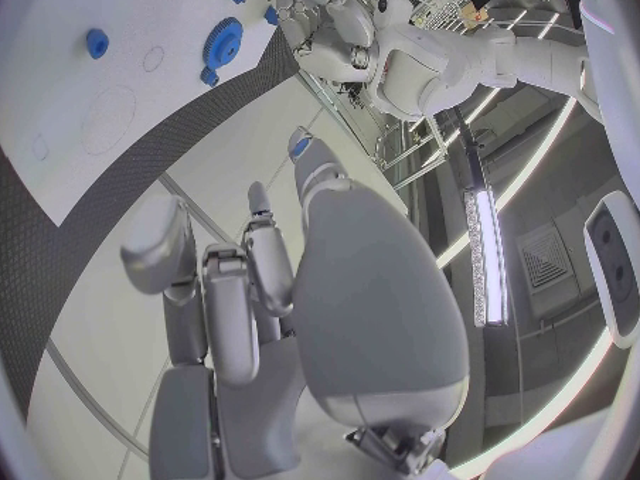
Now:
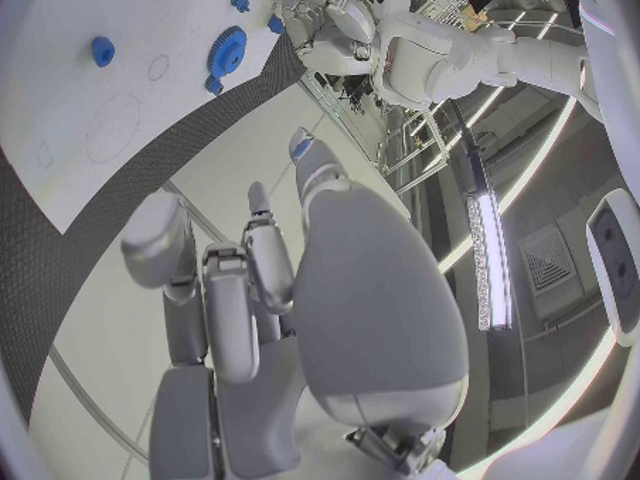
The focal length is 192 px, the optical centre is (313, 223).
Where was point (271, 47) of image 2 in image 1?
[268, 38]
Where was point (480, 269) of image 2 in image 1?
[477, 267]
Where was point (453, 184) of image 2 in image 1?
[451, 180]
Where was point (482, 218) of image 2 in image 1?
[479, 215]
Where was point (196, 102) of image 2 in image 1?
[191, 94]
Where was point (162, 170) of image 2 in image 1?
[157, 162]
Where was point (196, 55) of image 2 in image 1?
[191, 47]
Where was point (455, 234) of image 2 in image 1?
[452, 230]
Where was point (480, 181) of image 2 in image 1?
[478, 178]
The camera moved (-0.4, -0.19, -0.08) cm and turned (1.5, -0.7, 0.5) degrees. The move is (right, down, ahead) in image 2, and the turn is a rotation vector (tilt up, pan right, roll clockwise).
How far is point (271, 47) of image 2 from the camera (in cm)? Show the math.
In image 1: (268, 38)
Lens distortion: too large to triangulate
Depth by eye ≈ 31.3 cm
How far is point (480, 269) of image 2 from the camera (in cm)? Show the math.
In image 1: (477, 267)
Lens distortion: too large to triangulate
Depth by eye ≈ 49.2 cm
